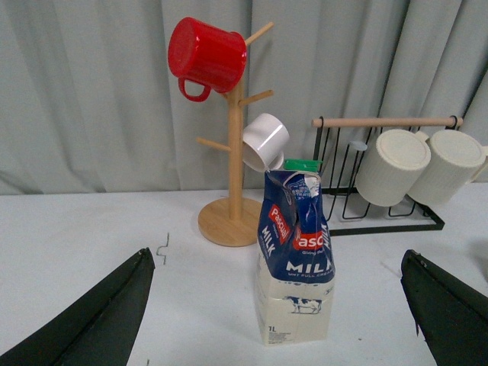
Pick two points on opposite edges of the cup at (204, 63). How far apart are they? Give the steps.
Physical size ≈ 9.2 cm
Edge pixels: (167, 51), (241, 75)
Size in pixels = √((241 - 167)² + (75 - 51)²) = 78 px
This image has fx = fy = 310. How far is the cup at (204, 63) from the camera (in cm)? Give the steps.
Depth = focal length × physical size / size in pixels = 310 × 9.2 / 78 = 36.6 cm
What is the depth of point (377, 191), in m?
0.455
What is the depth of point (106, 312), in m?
0.072
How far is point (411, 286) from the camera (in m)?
0.094
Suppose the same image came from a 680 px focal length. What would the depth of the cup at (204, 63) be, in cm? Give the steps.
Depth = focal length × physical size / size in pixels = 680 × 9.2 / 78 = 80.2 cm
